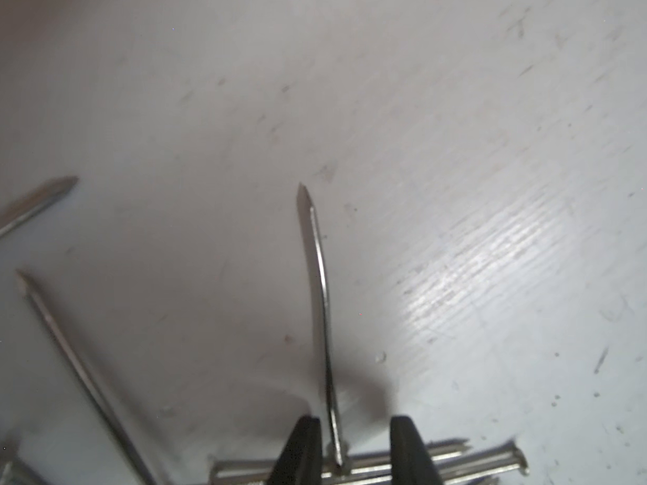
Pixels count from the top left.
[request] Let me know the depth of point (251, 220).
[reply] 8.3 centimeters
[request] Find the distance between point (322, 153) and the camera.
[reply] 7.9 centimeters
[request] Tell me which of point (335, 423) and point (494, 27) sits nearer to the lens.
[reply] point (494, 27)
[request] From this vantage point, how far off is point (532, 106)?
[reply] 7.7 centimeters
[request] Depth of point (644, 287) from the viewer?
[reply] 9.1 centimeters
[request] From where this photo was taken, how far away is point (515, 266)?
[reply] 8.8 centimeters
